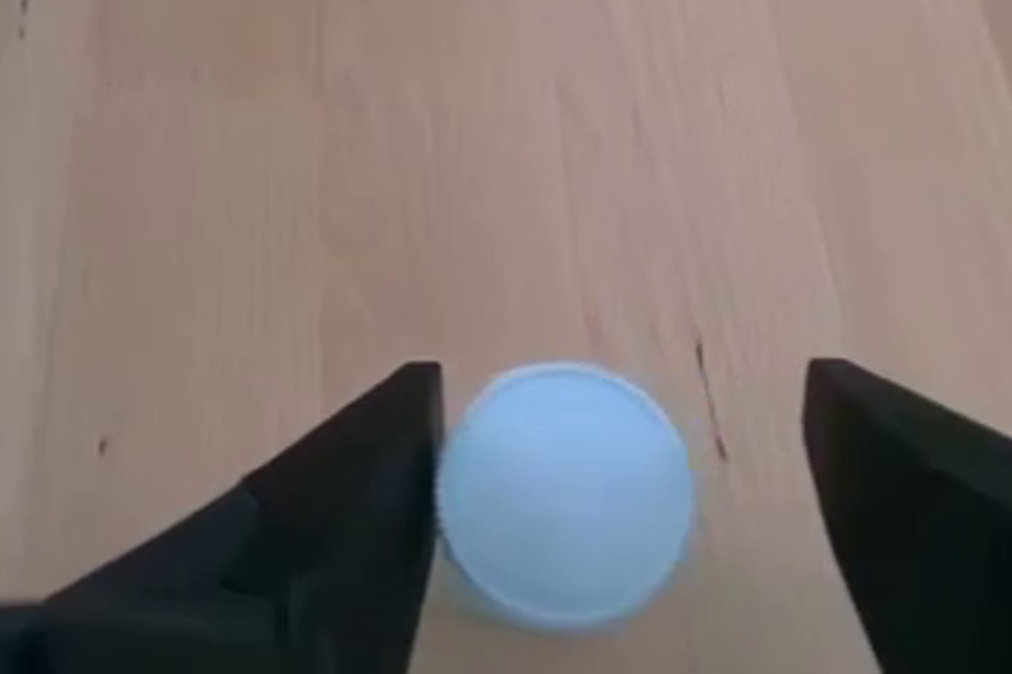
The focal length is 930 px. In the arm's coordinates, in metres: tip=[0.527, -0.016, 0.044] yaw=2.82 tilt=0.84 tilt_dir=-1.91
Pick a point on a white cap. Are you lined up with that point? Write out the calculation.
White cap: pixel (567, 490)
Spot straight below the gripper: (644, 406)
Offset right in the picture ~ -0.010 m
Offset up in the picture ~ -0.012 m
Picture right, in the arm's axes = (cos(yaw), sin(yaw)) = (cos(2.82), sin(2.82)) = (-0.949, 0.316)
Picture up, in the arm's axes = (-sin(yaw), cos(yaw)) = (-0.316, -0.949)
Move = offset right * picture right + offset up * picture up = -0.010 * (-0.949, 0.316) + (-0.012) * (-0.316, -0.949) = (0.013, 0.008) m
Target = tip + move = (0.527, -0.016) + (0.013, 0.008) = (0.540, -0.008) m
Distance to move = sqrt(0.013**2 + 0.008**2) = 0.015 m
Lined up (within 0.02 m)? 0.015 < 0.02, so yes
